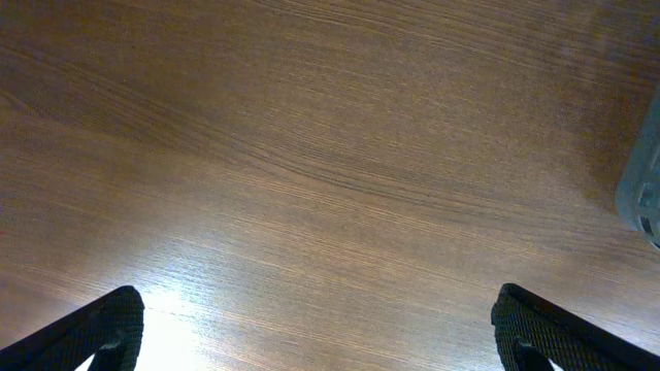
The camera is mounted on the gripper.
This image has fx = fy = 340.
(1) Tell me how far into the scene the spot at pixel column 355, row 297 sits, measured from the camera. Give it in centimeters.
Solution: 37.8 cm.
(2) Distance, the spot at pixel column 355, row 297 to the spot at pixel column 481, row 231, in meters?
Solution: 0.155 m.
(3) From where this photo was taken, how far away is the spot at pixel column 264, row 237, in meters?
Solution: 0.380 m.
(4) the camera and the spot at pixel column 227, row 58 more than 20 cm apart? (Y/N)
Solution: Y.
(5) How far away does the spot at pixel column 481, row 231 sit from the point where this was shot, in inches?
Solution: 14.0 in.
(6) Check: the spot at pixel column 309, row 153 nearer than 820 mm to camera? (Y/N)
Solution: Y.
